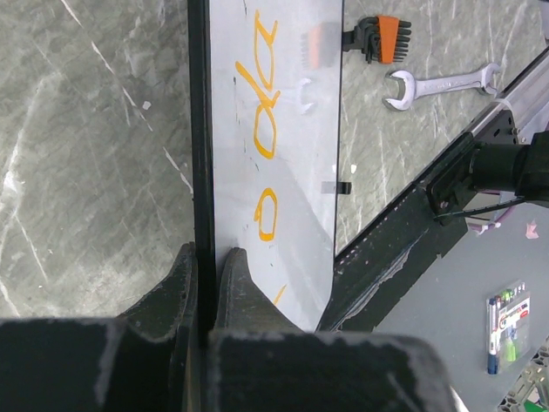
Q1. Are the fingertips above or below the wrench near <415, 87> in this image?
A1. below

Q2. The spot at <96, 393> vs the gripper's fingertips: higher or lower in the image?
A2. lower

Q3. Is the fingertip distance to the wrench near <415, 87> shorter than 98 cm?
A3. yes

